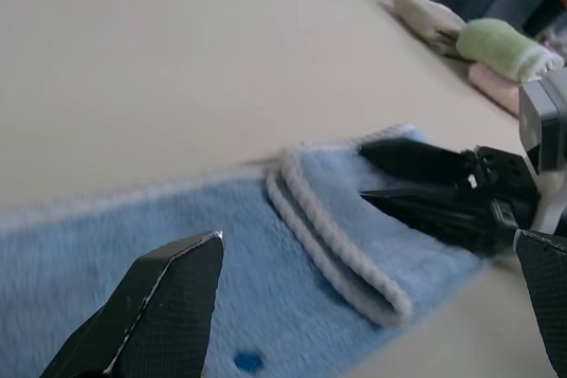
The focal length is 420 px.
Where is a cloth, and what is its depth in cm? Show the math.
Pixel: (488, 40)
Opposite edges: (500, 73), (519, 33)
Span in the image = √((519 - 500)² + (73 - 33)²) = 44 px
Physical span ≈ 6.4 cm
Distance = focal length · physical span / span in the image = 420 · 6.4 / 44 = 61.1 cm
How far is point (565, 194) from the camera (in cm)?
23.3
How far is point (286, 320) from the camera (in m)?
0.163
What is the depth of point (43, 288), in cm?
12.8
